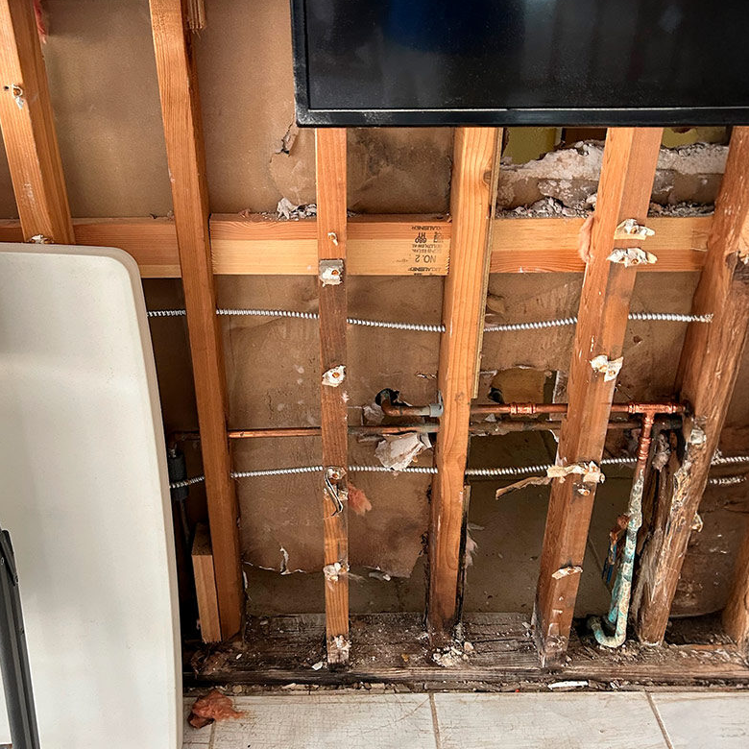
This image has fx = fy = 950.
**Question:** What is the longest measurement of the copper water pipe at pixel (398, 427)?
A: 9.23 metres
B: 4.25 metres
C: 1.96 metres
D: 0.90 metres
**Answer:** D

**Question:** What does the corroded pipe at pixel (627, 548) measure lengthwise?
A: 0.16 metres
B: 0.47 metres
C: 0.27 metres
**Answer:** B

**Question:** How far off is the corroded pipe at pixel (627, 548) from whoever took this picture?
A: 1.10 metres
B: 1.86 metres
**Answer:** B

